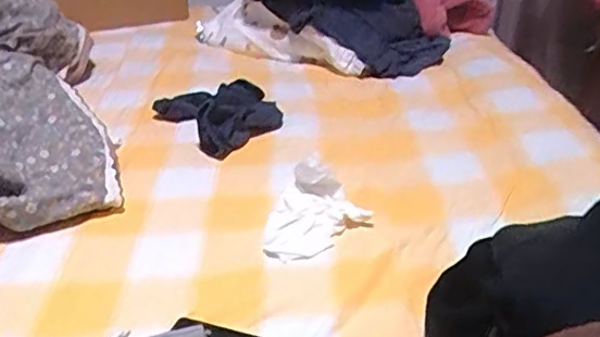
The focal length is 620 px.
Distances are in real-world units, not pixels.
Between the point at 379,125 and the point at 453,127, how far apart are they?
0.12m

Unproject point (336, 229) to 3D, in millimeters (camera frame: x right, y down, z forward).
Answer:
(44, 75, 753)

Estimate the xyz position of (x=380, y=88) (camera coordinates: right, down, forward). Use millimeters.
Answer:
(156, -154, 1191)

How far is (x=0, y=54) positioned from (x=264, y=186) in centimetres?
51.6

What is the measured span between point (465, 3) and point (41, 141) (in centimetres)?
92.8

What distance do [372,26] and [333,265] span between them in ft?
2.22

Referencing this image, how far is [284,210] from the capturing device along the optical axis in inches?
30.83

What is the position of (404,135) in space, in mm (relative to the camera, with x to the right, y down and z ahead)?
(172, -54, 1012)

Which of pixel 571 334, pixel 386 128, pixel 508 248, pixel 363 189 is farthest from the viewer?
pixel 386 128

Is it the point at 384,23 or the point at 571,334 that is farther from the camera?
the point at 384,23

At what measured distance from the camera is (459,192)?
0.80m

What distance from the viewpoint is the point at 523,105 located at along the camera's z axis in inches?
40.68

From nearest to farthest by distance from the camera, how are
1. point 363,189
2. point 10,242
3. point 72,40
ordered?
point 10,242, point 363,189, point 72,40

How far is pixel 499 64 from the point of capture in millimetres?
1182

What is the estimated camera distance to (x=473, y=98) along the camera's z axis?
1072 millimetres

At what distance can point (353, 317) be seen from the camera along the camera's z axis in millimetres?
632

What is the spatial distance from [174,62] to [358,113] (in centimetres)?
44.8

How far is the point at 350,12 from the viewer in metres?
1.23

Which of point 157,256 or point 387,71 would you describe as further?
point 387,71

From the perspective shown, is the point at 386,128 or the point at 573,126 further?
the point at 386,128

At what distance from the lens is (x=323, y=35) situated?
127.6 centimetres

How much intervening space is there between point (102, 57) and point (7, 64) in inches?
13.53

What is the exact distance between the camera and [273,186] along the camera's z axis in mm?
851
